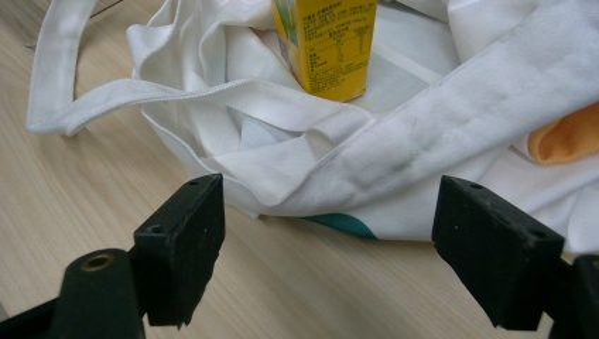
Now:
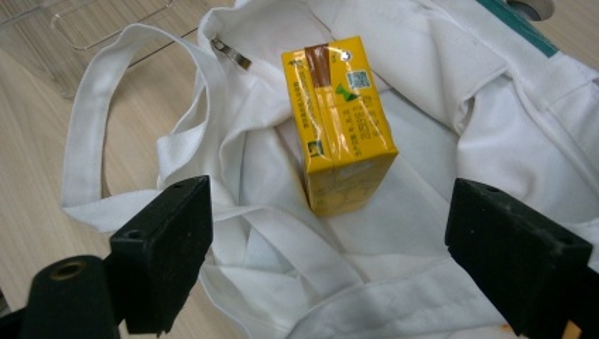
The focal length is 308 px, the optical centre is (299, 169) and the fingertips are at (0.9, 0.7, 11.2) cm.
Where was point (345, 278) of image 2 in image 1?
[355, 117]
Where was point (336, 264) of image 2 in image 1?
[344, 109]
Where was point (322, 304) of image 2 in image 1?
[335, 151]
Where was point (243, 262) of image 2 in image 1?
[239, 148]
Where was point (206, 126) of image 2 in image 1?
[179, 21]
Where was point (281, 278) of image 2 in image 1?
[284, 144]
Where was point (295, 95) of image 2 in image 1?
out of view
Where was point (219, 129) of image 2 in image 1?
[196, 30]
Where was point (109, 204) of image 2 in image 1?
[79, 103]
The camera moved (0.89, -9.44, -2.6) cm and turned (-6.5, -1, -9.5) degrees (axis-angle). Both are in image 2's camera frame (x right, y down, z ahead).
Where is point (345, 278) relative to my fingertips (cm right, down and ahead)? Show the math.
In image 1: (355, 117)
Lens distortion: small
With the camera's turn undone = (355, 117) rotated by (6.5, 1, 9.5) degrees = (373, 91)
Shift in y = 91 - 278 = -187 px
Pixels from centre = 91 - 169 = -78 px
Depth = (focal length * move down - pixels from centre * move ahead) / shift = (308 * (-9.44) - (-78) * (-2.6)) / (-187) = (-2907.52 - 202.8) / (-187) = -3110.32 / (-187) = 16.6 cm
Right of the camera = (x - centre x) * depth / focal length = (345 - 299) * 16.6 / 308 = 2.5 cm
Down from the camera = (y - centre y) * depth / focal length = (278 - 169) * 16.6 / 308 = 5.9 cm
From the fingertips = (right, down, depth) - fingertips = (2.5, 5.9, 16.6) - (0.9, 0.7, 11.2) = (1.6, 5.2, 5.4) cm
Between the fingers? no
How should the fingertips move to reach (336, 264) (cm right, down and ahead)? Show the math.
In image 1: (344, 109)
Lens distortion: small
With the camera's turn undone = (344, 109) rotated by (6.5, 1, 9.5) degrees = (363, 81)
Shift in y = 81 - 264 = -183 px
Pixels from centre = 81 - 169 = -88 px
Depth = (focal length * move down - pixels from centre * move ahead) / shift = (308 * (-9.44) - (-88) * (-2.6)) / (-183) = (-2907.52 - 228.8) / (-183) = -3136.32 / (-183) = 17.1 cm
Right of the camera = (x - centre x) * depth / focal length = (336 - 299) * 17.1 / 308 = 2.1 cm
Down from the camera = (y - centre y) * depth / focal length = (264 - 169) * 17.1 / 308 = 5.3 cm
From the fingertips = (right, down, depth) - fingertips = (2.1, 5.3, 17.1) - (0.9, 0.7, 11.2) = (1.2, 4.6, 5.9) cm
Between the fingers? no
